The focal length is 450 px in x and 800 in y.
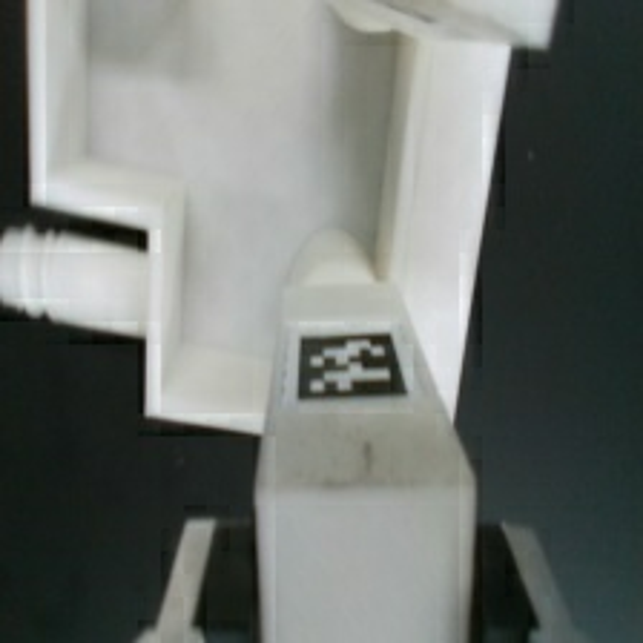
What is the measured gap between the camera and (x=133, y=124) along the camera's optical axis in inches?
5.62

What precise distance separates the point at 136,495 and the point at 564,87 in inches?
6.62

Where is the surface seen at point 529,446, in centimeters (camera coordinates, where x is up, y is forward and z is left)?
(-2.8, 17.2, -7.7)

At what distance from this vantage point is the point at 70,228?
5.82 inches

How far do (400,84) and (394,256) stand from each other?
2.9cm

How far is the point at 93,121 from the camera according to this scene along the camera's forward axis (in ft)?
0.465

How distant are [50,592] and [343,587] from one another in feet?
0.512

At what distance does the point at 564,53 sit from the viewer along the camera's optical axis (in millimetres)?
147

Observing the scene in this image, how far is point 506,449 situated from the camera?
17.2 centimetres

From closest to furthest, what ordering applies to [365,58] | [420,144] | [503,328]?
[420,144] → [365,58] → [503,328]

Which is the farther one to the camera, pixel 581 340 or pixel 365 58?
pixel 581 340

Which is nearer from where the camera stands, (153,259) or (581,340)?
(153,259)

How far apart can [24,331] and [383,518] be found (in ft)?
0.468

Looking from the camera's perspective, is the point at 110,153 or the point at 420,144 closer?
the point at 420,144

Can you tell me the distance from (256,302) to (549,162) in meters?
0.102

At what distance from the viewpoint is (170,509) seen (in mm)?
168

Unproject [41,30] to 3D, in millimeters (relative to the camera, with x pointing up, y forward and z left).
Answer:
(41, 116, 73)

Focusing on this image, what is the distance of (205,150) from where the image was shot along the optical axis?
0.477 feet

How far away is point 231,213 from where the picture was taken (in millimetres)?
149

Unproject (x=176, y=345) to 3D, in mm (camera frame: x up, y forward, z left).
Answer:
(-6, 150, 49)

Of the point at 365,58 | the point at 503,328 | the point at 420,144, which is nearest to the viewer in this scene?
the point at 420,144

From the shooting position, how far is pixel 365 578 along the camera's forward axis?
0.213 feet

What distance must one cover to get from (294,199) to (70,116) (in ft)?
0.219
